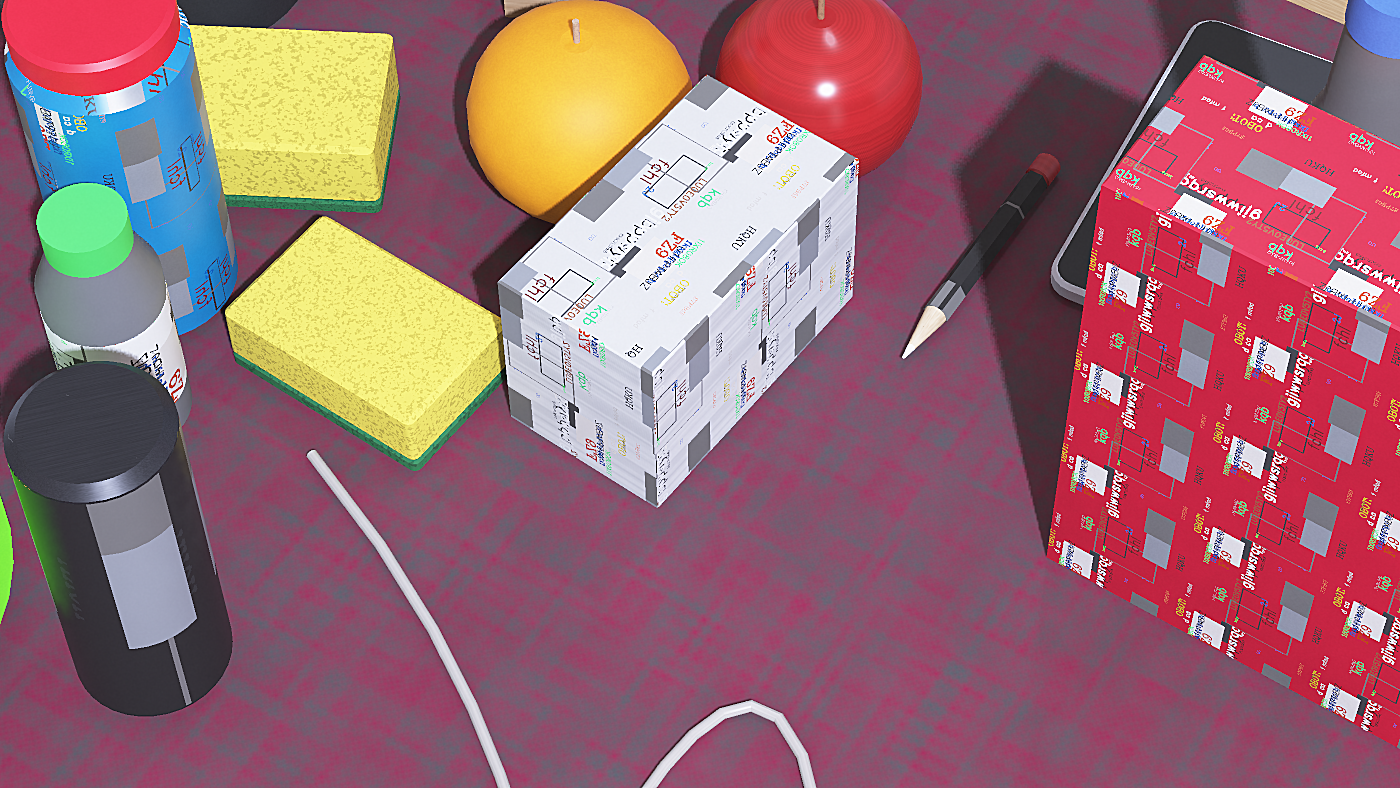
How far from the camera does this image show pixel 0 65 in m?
1.206

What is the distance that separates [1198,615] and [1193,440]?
0.298 ft

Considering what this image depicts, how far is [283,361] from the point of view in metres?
1.092

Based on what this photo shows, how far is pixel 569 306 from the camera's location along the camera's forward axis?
1.033 meters

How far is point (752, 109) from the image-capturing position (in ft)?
3.557

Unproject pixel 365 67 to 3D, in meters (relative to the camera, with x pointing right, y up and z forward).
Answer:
(-0.125, 0.122, 1.155)

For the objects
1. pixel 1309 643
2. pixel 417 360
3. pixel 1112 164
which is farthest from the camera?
pixel 1112 164

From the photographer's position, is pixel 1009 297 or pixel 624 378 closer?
pixel 624 378

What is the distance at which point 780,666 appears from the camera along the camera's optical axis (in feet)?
3.416

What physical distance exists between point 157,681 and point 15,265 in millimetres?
210

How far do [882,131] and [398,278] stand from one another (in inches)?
7.22

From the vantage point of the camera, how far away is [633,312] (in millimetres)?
1031

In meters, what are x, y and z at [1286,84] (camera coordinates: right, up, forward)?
(0.224, 0.118, 1.183)

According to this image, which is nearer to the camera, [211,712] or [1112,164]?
[211,712]

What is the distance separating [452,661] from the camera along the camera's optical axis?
3.409ft

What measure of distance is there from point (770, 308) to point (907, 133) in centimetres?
11.0

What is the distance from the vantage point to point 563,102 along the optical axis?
1.097m
